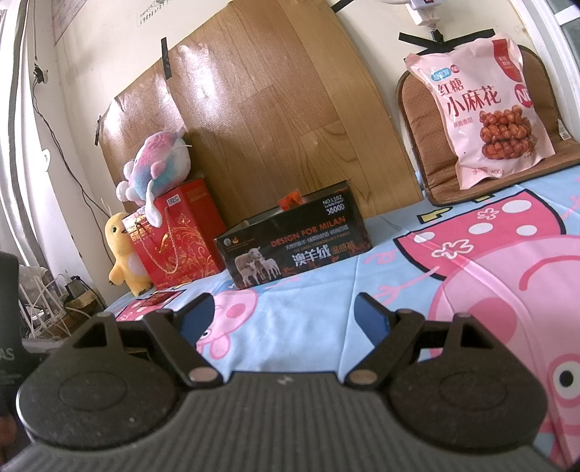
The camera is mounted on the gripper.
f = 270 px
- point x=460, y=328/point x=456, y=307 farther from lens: Point x=456, y=307.
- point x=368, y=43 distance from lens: 40.1 centimetres.
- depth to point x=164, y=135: 50.9 centimetres.
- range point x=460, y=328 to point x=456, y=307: 11.2 centimetres.
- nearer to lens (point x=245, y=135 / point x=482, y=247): Point x=482, y=247.
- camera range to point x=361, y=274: 27.6 centimetres.
